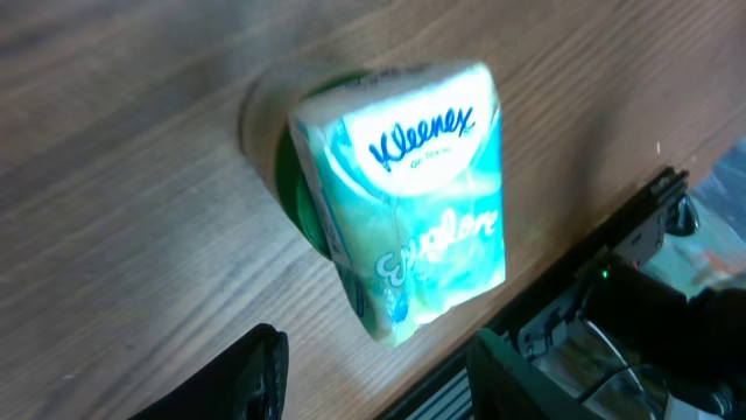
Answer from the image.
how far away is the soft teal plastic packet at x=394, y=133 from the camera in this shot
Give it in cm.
8.5 centimetres.
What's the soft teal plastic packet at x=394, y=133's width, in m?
0.051 metres.
